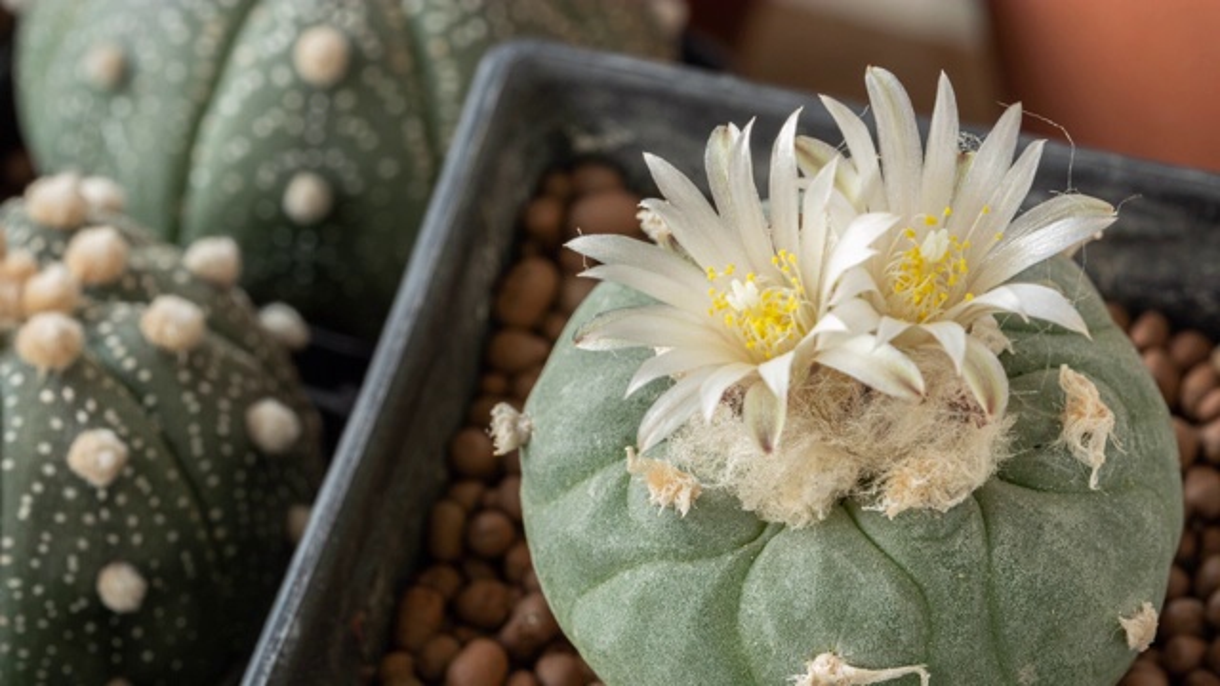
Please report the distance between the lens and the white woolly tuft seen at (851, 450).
0.219 metres
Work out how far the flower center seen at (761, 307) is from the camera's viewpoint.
0.213 metres
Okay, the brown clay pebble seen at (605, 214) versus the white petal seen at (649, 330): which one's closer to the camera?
the white petal
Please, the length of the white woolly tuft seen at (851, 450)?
0.032 metres
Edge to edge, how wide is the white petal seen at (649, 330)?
0.004 metres
